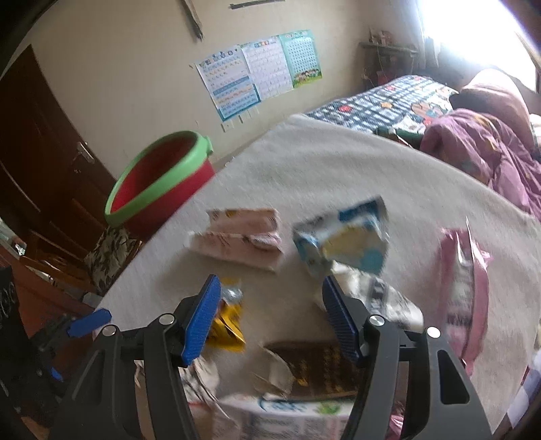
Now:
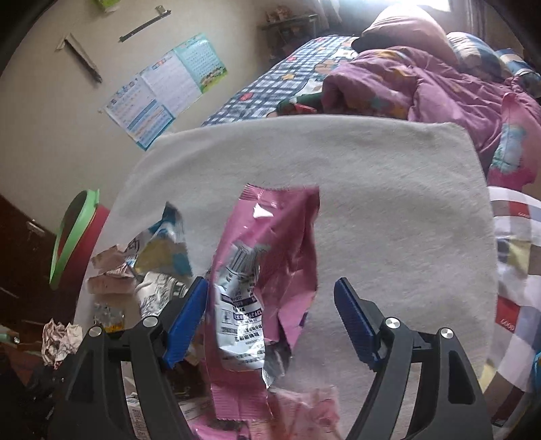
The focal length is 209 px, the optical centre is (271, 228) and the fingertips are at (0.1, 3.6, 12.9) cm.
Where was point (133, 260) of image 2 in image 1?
[314, 239]
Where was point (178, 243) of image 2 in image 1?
[382, 240]
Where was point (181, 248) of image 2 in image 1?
[383, 246]
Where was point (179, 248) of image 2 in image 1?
[381, 246]
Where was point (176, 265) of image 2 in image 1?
[363, 260]
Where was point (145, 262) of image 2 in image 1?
[334, 247]
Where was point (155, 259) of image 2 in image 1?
[341, 247]
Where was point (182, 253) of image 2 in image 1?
[380, 252]
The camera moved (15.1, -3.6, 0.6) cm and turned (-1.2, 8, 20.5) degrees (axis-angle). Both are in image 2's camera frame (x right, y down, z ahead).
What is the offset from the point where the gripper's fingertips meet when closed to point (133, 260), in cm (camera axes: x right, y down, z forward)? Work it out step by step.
In image 1: (314, 239)
Lens distortion: too large to triangulate
Estimated depth ≈ 17.4 cm
Right of the camera ≈ -13.8 cm
Down from the camera ≈ 3.2 cm
From the fingertips = (right, down, depth) - fingertips = (-13.8, 3.2, 17.4) - (0.1, 3.6, 12.9) = (-13.9, -0.4, 4.5) cm
Would closing now pinch that exact spot? no
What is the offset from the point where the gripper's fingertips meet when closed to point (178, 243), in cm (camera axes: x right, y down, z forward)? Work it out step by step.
In image 1: (382, 240)
Lens distortion: too large to triangulate
Estimated depth ≈ 16.9 cm
Right of the camera ≈ -8.1 cm
Down from the camera ≈ 1.3 cm
From the fingertips = (right, down, depth) - fingertips = (-8.1, 1.3, 16.9) - (0.1, 3.6, 12.9) = (-8.2, -2.3, 4.0) cm
Would closing now pinch that exact spot? no
